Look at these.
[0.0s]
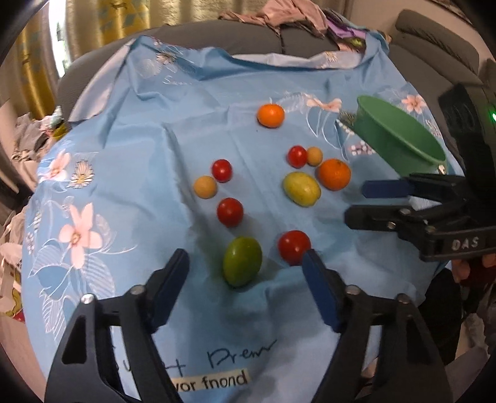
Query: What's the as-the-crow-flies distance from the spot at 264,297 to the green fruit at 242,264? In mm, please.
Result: 32 millimetres
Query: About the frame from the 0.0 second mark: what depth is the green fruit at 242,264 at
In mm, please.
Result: 145 millimetres
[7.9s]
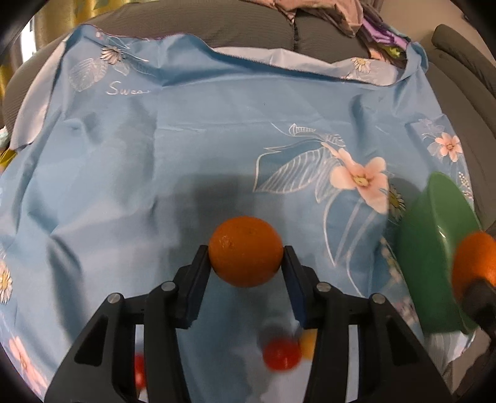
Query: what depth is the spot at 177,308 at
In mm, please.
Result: 65 millimetres
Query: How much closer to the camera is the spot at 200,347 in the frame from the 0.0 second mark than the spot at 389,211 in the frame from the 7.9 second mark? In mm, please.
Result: 72 millimetres
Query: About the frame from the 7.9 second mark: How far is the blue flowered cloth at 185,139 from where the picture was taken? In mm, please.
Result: 192 millimetres
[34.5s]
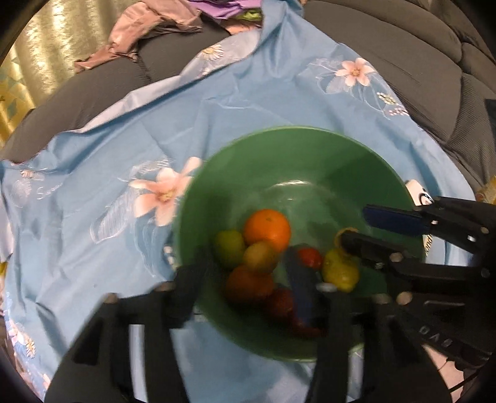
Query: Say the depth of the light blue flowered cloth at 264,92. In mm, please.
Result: 389 millimetres
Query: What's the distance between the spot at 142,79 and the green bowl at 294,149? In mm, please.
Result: 437 millimetres
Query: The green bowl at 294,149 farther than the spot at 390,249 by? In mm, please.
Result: 113 millimetres
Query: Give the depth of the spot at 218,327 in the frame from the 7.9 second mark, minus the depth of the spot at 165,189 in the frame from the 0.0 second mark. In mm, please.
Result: -75 millimetres
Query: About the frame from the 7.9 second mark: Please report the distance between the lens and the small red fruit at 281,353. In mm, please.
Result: 91 millimetres
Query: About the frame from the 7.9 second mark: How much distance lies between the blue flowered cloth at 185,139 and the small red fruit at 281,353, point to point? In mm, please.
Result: 213 millimetres
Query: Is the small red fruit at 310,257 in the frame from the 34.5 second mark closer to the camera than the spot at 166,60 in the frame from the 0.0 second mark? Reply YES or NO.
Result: YES
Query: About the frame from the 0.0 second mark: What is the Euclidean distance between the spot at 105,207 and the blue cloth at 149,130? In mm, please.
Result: 132 millimetres
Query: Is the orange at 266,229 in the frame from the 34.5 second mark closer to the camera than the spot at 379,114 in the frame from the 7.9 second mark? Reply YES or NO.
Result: YES
